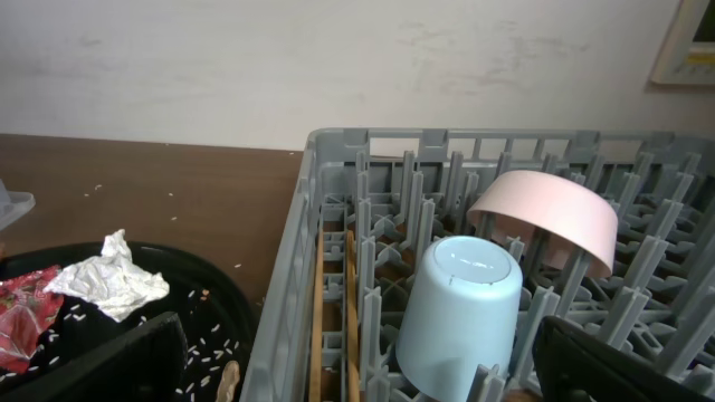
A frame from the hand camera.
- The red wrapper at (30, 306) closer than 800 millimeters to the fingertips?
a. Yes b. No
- a. Yes
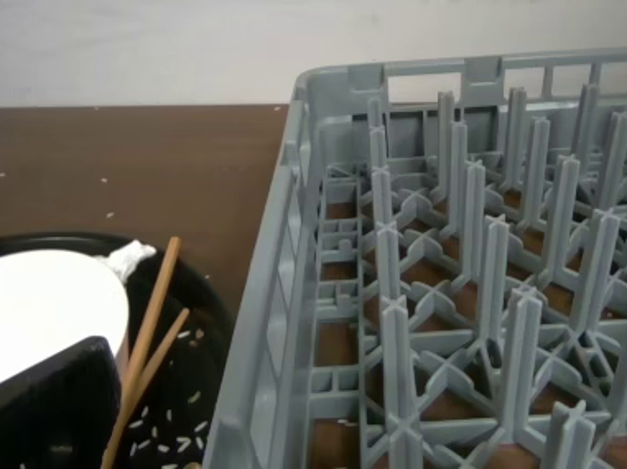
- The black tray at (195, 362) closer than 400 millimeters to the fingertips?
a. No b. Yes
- b. Yes
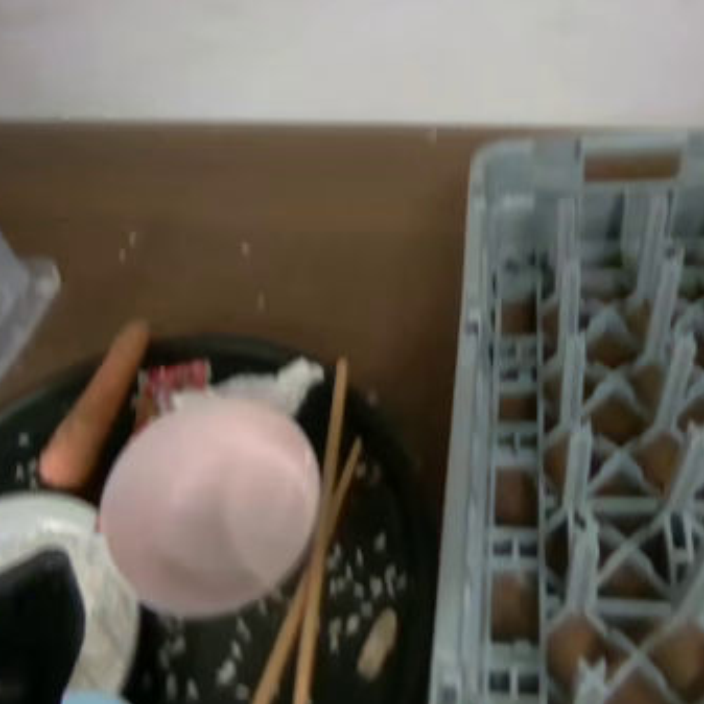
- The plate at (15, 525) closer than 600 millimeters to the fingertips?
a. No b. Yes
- b. Yes
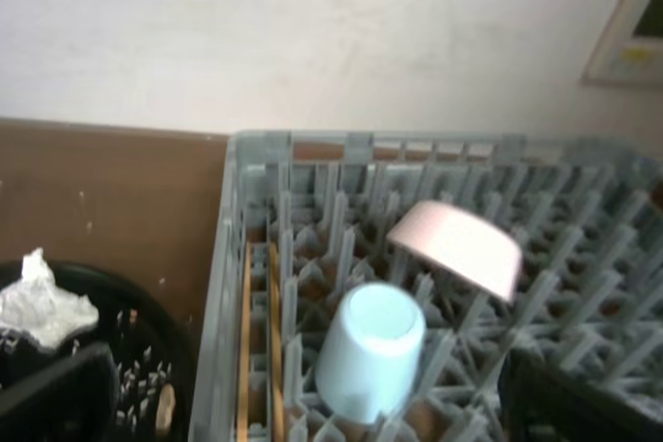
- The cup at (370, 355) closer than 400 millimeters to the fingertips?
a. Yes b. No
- a. Yes
